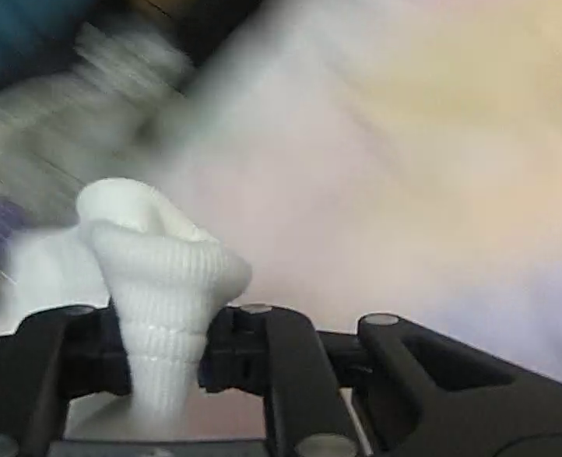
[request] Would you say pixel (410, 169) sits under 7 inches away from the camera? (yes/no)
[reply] No
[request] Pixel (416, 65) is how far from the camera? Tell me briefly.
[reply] Pixel (416, 65) lies at roughly 14.9 inches from the camera.
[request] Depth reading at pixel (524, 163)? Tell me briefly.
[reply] The camera's distance to pixel (524, 163) comes out to 11.2 inches.
